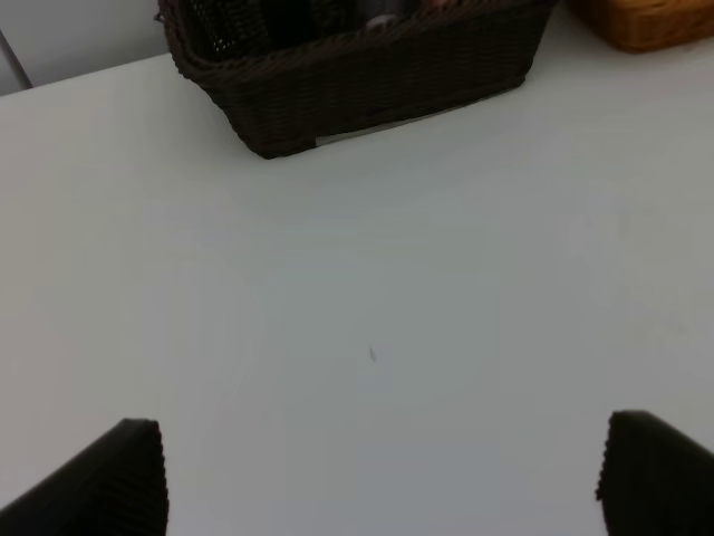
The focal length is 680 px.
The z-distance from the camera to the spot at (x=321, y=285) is 39.5 cm.
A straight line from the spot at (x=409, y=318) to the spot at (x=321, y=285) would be 5.8 cm long.
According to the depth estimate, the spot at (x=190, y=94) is 53.7 cm from the camera.
